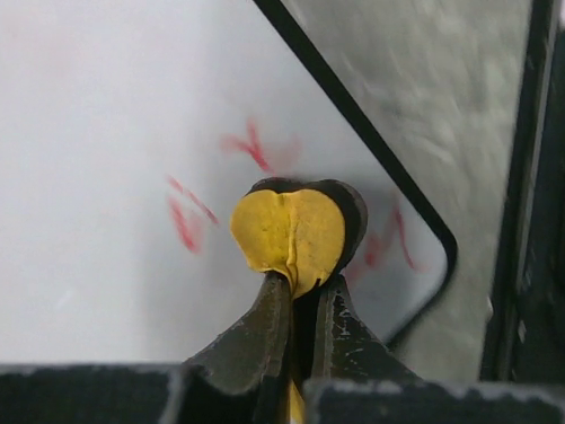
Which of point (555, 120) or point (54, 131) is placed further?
point (555, 120)

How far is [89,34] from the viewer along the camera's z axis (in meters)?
0.114

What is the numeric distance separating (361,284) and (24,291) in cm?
10.2

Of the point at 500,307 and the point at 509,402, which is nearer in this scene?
the point at 509,402

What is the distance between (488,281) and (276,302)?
112 mm

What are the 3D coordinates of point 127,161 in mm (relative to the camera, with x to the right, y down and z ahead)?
(-38, -12, 127)

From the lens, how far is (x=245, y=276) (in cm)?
15.2

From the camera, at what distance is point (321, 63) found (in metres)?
0.135

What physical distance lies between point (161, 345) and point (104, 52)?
85 millimetres

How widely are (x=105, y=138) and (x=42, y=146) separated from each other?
0.045 feet

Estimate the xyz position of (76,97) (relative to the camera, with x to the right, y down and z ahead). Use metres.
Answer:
(-0.047, -0.026, 0.117)

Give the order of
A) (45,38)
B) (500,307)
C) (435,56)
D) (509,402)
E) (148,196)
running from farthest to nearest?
(435,56) > (500,307) > (148,196) > (45,38) > (509,402)

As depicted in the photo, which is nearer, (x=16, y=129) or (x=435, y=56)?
(x=16, y=129)

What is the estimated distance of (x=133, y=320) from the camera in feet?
0.476

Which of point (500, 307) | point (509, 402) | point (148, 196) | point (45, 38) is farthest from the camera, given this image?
point (500, 307)

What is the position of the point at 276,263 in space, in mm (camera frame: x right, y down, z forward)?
(-1, 14, 130)

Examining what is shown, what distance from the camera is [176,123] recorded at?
127 mm

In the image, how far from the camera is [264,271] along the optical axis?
132 mm

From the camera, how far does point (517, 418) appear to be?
3.0 centimetres

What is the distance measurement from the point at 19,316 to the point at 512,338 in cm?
16.3

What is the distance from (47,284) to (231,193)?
0.053 m

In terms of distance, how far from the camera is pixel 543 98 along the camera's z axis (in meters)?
0.198

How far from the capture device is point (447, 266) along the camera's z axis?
18.7cm
